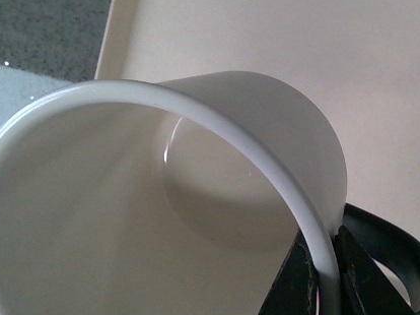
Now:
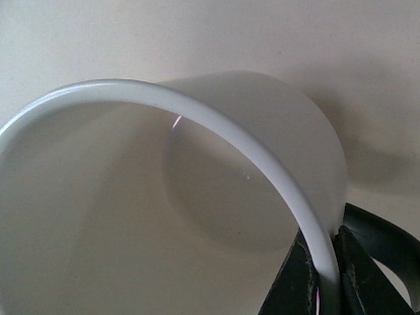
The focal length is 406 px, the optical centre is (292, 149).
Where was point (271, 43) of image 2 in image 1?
[303, 64]
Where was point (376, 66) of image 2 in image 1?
[371, 57]
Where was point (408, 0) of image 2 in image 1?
[378, 14]
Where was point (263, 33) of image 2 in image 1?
[296, 60]
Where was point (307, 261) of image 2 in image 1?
on the gripper
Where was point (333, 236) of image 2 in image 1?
on the gripper
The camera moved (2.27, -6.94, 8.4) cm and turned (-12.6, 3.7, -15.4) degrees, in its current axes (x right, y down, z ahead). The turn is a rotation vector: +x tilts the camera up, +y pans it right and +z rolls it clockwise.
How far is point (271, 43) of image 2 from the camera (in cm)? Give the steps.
In image 1: (303, 64)
Lens distortion: small
Corrected for the turn = (303, 64) rotated by (12.6, -3.7, 15.4) degrees = (313, -31)
Parallax in y = -31 - 43 = -74 px
Pixels from centre = -31 - 149 = -180 px
Depth = (focal length * move down - pixels from centre * move ahead) / parallax = (406 * (-6.94) - (-180) * 8.4) / (-74) = (-2817.64 - (-1512)) / (-74) = -1305.64 / (-74) = 17.6 cm
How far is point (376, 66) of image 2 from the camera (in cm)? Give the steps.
In image 1: (371, 57)
Lens distortion: small
Corrected for the turn = (371, 57) rotated by (12.6, -3.7, 15.4) degrees = (384, -17)
Parallax in y = -17 - 66 = -83 px
Pixels from centre = -17 - 149 = -166 px
Depth = (focal length * move down - pixels from centre * move ahead) / parallax = (406 * (-6.94) - (-166) * 8.4) / (-83) = (-2817.64 - (-1394.4)) / (-83) = -1423.24 / (-83) = 17.1 cm
